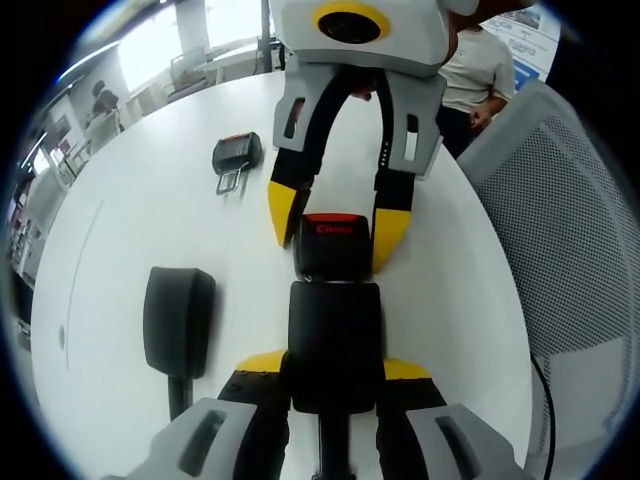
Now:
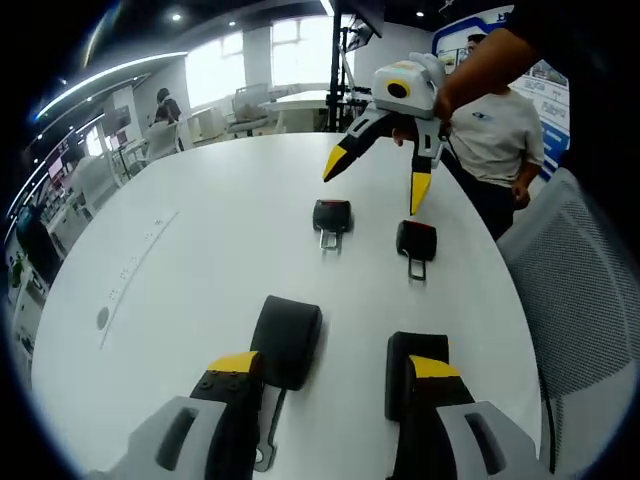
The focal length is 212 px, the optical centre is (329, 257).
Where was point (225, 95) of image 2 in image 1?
[162, 69]
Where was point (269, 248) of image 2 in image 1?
[173, 209]
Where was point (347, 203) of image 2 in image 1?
[252, 133]
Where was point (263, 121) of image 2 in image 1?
[202, 83]
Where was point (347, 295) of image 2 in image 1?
[251, 244]
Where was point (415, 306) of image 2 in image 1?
hidden
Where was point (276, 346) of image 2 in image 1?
[165, 328]
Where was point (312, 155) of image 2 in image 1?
[233, 98]
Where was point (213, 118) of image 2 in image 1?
[152, 94]
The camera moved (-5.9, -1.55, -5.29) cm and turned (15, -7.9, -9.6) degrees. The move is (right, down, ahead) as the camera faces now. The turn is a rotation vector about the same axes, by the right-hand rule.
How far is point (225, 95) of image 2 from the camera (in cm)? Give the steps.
In image 1: (162, 69)
Lens distortion: too large to triangulate
Depth ≈ 324.9 cm
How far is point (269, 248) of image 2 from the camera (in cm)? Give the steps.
In image 1: (173, 209)
Lens distortion: too large to triangulate
Depth ≈ 26.5 cm
